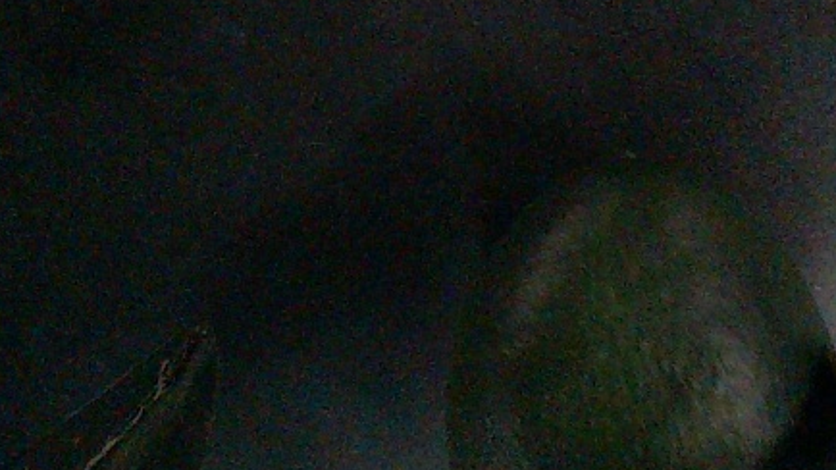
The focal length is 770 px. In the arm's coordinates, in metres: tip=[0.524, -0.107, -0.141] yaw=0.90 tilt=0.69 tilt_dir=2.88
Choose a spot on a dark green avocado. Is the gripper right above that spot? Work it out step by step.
Dark green avocado: pixel (652, 407)
Spot straight below the gripper: (529, 354)
Gap right in the picture ≈ 0.016 m
Gap up in the picture ≈ -0.004 m
Picture right, in the arm's axes = (cos(yaw), sin(yaw)) = (cos(0.90), sin(0.90)) = (0.622, 0.783)
Picture up, in the arm's axes = (-sin(yaw), cos(yaw)) = (-0.783, 0.622)
Move = gap right * picture right + gap up * picture up = 0.016 * (0.622, 0.783) + (-0.004) * (-0.783, 0.622) = (0.013, 0.010) m
Target = tip + move = (0.524, -0.107) + (0.013, 0.010) = (0.537, -0.097) m
Distance to move = sqrt(0.013^2 + 0.010^2) = 0.016 m
Lined up (within 0.02 m)? 0.016 < 0.02, so yes
